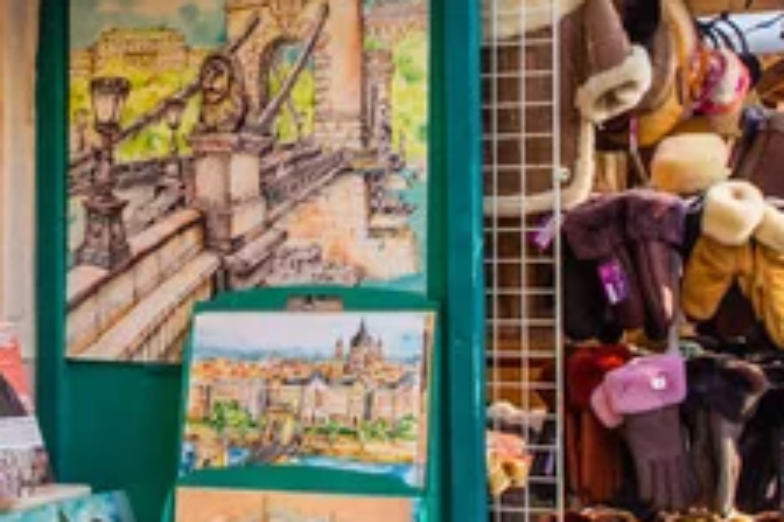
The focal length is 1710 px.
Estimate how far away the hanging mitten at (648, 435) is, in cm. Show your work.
Endpoints: (641, 353), (650, 511)
Physical size: about 35.8 cm
Size in the image = sqrt((650 - 641)^2 + (511 - 353)^2) = 158 px
Depth = focal length * physical size / size in the image = 1710 * 35.8 / 158 = 387.5 cm
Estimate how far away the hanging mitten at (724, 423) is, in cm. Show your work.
Endpoints: (729, 354), (715, 512)
Physical size: about 37.1 cm
Size in the image = sqrt((729 - 715)^2 + (512 - 354)^2) = 159 px
Depth = focal length * physical size / size in the image = 1710 * 37.1 / 159 = 399.0 cm
